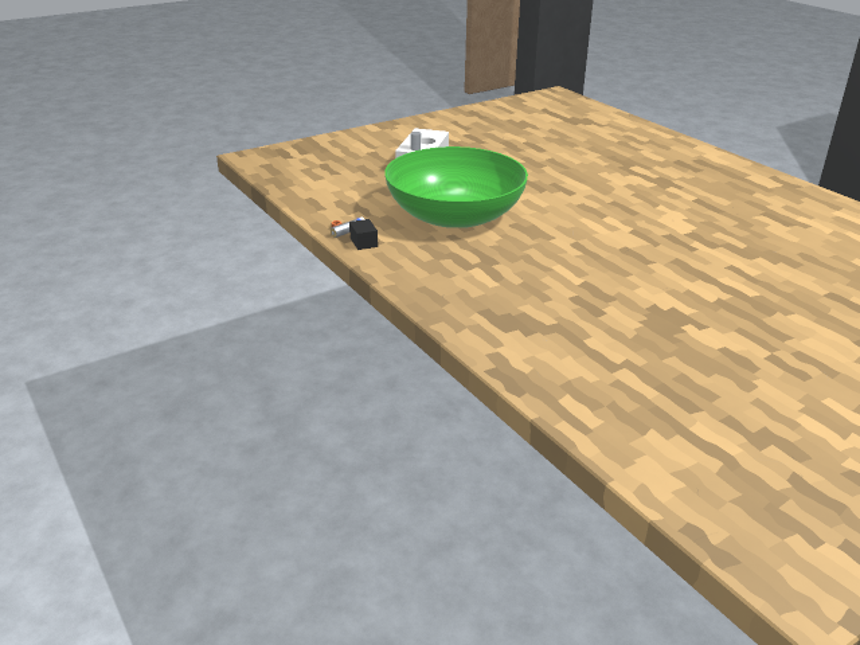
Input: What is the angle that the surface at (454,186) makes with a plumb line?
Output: 53°
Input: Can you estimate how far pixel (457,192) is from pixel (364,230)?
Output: 20.1 cm
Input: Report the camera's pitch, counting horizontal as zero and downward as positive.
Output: 32°
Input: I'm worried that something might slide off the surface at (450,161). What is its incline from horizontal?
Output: 66°
